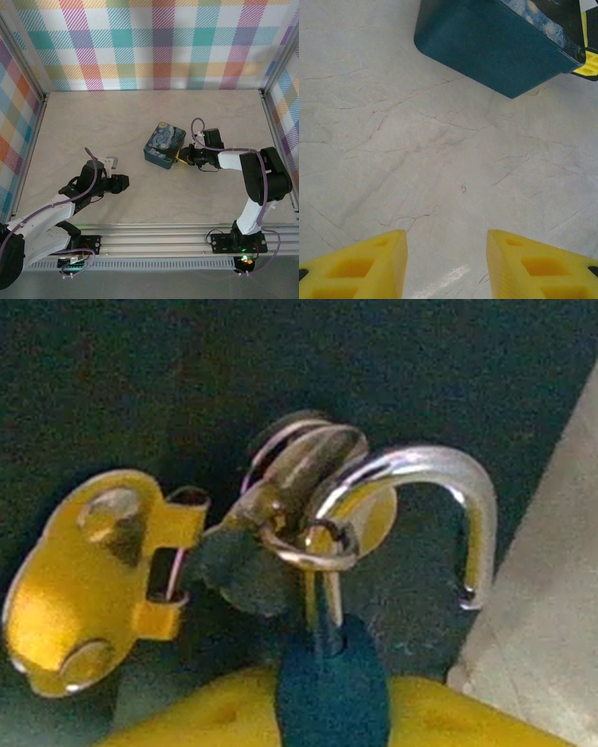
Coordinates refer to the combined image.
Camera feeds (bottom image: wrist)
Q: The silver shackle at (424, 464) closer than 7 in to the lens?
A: yes
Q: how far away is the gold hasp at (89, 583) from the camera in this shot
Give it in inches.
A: 2.8 in
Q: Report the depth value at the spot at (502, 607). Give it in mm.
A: 118 mm
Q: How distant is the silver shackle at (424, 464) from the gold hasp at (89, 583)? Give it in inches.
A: 1.3 in
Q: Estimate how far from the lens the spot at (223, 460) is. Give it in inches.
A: 2.8 in
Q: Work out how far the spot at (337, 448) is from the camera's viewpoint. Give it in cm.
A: 7.4 cm
